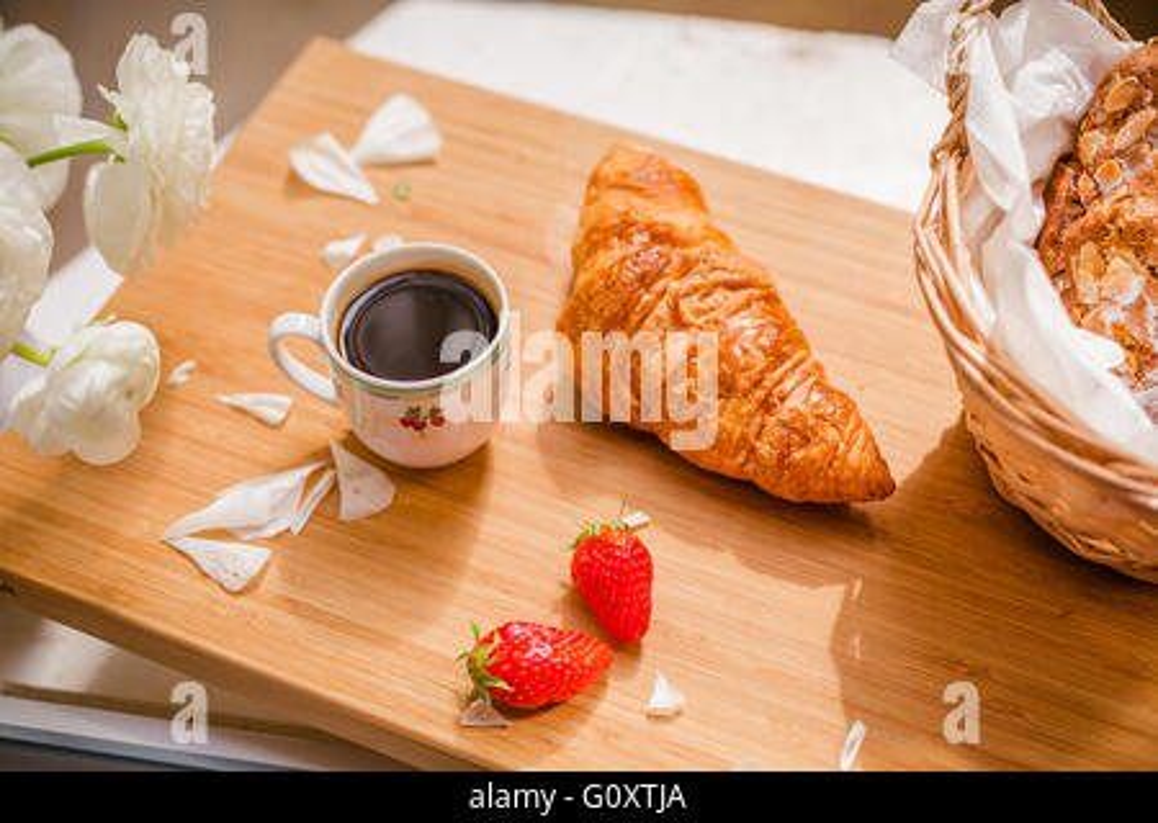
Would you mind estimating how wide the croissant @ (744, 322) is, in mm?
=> 72 mm
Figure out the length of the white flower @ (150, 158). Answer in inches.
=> 2.8 in
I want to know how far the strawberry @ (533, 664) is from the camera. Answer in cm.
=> 46.4 cm
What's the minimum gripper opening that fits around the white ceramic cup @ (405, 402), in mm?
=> 68 mm
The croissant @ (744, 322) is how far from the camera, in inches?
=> 20.4 in
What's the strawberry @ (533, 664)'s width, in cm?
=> 2.6 cm
